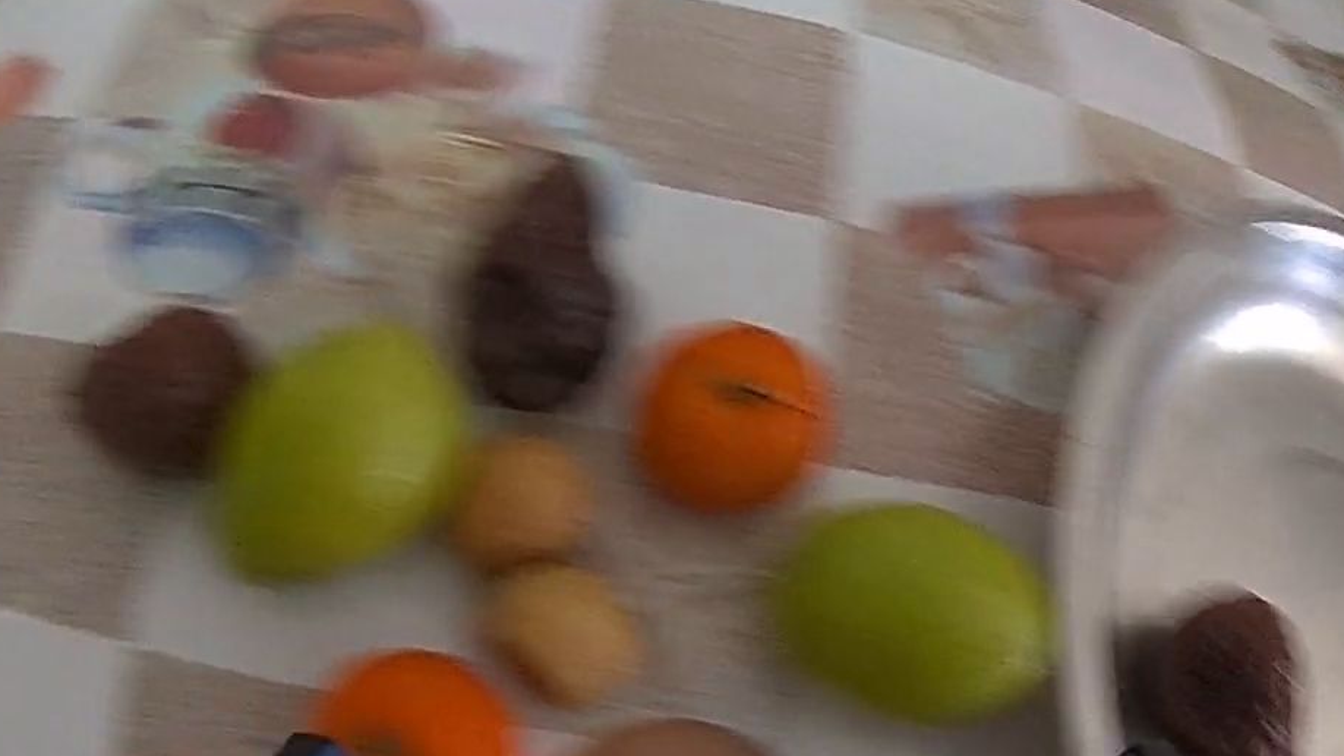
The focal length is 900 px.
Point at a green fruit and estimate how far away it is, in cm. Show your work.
Position in the image: (905, 607)
Edge pixels: (869, 703), (967, 521)
Apparent size = √((967 − 869)² + (703 − 521)²) = 207 px
Real size ≈ 3.7 cm
Depth = focal length × real size / apparent size = 900 × 3.7 / 207 = 16.1 cm
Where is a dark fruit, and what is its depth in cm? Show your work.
Position in the image: (539, 323)
Edge pixels: (472, 275), (615, 293)
Apparent size = √((615 − 472)² + (293 − 275)²) = 144 px
Real size ≈ 2.6 cm
Depth = focal length × real size / apparent size = 900 × 2.6 / 144 = 16.2 cm
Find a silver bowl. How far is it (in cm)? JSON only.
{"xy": [1294, 428], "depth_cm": 22.3}
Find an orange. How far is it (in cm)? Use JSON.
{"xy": [432, 739], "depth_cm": 13.2}
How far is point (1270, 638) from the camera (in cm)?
16.7
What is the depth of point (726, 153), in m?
0.21
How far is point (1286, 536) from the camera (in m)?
0.21
